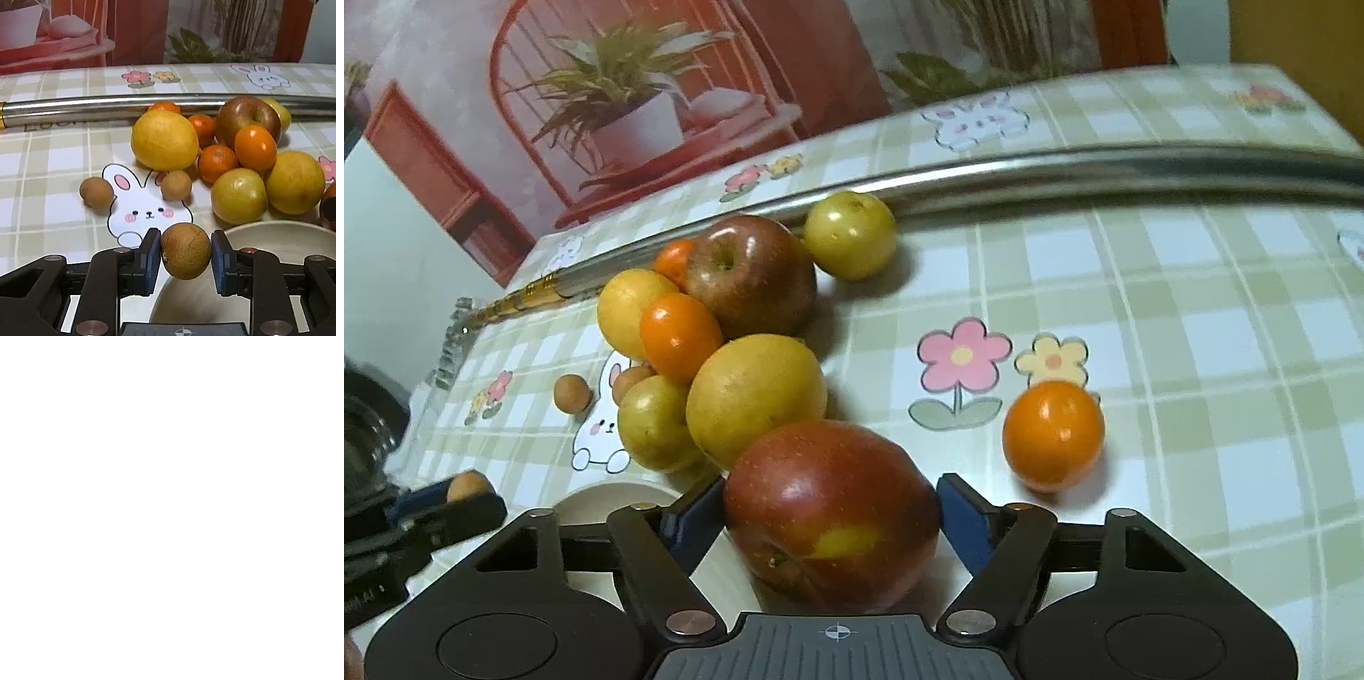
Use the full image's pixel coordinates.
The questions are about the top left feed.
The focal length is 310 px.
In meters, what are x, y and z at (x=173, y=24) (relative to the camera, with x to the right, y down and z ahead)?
(0.009, -0.310, 0.628)

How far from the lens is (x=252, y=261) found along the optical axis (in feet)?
0.34

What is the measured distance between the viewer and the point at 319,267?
8.8 centimetres

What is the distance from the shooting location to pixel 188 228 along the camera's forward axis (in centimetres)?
14.8

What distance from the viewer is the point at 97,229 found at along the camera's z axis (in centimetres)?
24.6

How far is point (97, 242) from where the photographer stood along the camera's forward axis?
23.7 cm

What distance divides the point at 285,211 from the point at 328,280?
0.596ft

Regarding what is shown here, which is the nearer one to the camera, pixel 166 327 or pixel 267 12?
pixel 166 327

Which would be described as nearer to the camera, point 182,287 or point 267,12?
point 182,287

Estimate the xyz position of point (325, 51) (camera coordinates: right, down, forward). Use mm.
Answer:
(604, -448, 1037)

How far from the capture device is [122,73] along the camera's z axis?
44.4 centimetres

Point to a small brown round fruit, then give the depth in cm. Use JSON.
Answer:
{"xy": [186, 254], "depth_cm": 14.0}

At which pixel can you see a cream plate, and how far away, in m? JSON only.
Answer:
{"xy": [278, 238], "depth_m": 0.227}

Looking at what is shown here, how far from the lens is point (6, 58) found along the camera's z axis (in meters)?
0.56

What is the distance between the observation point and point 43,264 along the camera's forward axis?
0.09m

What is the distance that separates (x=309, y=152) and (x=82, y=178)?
251 millimetres

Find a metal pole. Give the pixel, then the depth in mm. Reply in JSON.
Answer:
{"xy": [190, 103], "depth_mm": 348}

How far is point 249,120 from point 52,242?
7.95 inches

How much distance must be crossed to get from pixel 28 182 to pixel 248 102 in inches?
8.75

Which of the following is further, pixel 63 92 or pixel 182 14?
pixel 182 14
